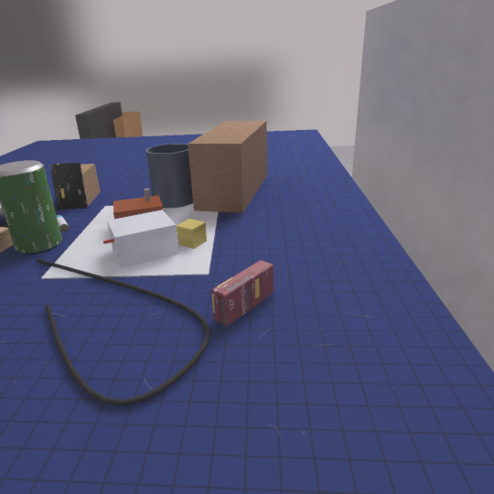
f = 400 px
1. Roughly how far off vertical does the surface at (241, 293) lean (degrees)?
approx. 0°
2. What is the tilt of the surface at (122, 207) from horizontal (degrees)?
approx. 1°
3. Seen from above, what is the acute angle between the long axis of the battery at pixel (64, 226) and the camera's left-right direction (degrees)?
approx. 56°
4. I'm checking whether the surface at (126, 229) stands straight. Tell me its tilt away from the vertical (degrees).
approx. 90°
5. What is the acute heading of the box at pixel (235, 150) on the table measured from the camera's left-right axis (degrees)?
approx. 77°
